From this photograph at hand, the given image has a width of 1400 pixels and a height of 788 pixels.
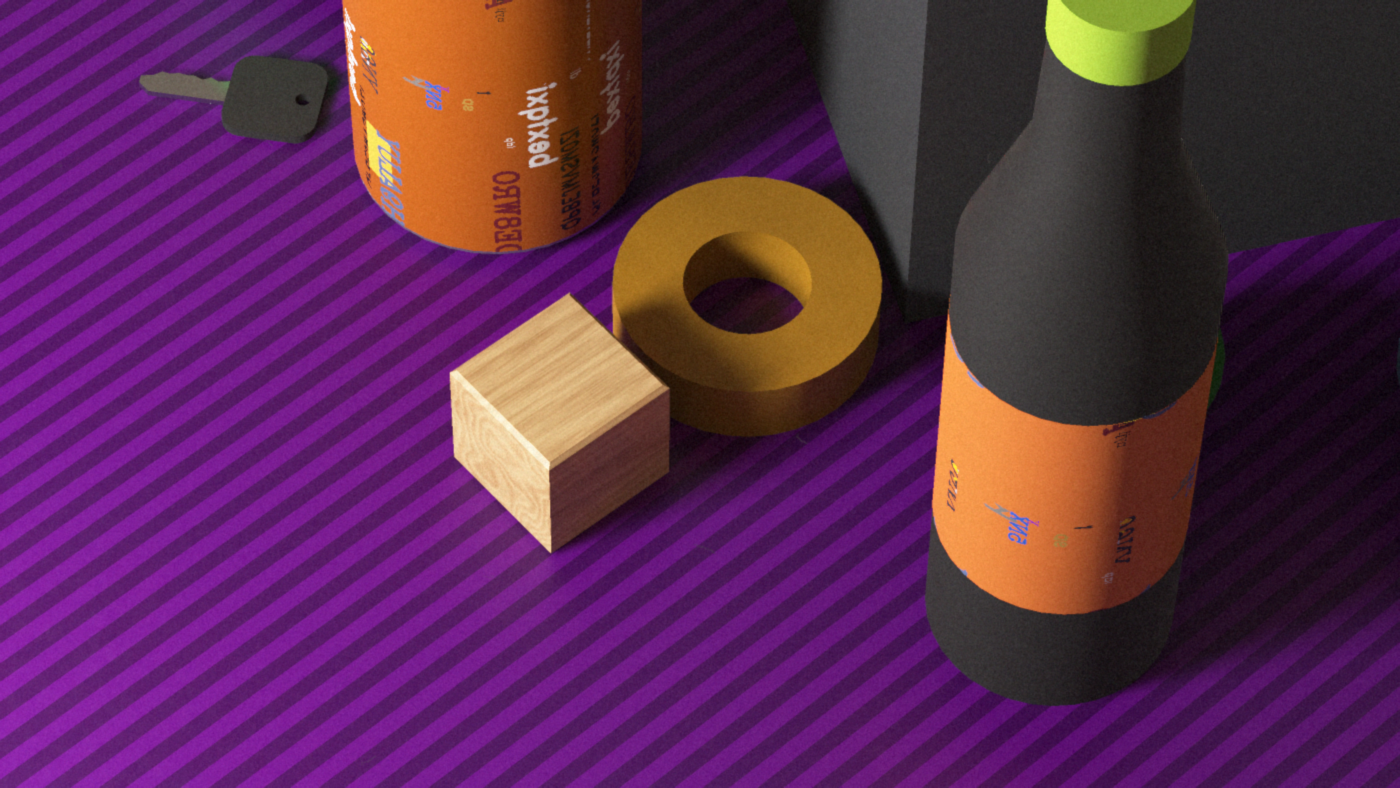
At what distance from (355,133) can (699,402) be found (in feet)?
0.38

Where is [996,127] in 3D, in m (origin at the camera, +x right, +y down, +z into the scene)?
(0.071, -0.064, 1.177)

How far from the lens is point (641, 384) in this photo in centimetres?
117.5

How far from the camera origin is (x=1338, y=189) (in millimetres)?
1236

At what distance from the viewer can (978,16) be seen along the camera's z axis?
114.1 centimetres

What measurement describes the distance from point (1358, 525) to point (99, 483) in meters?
0.31

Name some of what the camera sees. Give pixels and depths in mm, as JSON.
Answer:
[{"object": "bottle", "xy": [1077, 370], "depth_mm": 1057}, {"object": "cube", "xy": [560, 422], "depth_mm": 1168}]

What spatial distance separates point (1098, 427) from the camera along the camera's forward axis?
3.524 ft

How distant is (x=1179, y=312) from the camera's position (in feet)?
3.46

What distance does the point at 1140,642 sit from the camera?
3.798ft

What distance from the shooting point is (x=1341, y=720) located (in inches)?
45.88

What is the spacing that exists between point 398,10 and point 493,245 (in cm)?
8.6

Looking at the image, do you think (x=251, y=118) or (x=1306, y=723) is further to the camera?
(x=251, y=118)

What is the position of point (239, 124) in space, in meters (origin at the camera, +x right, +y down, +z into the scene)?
(-0.119, -0.069, 1.264)

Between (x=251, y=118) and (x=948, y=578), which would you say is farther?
(x=251, y=118)

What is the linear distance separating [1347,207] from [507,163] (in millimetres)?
215

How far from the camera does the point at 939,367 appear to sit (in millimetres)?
1225

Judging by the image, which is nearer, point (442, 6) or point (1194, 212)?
point (1194, 212)
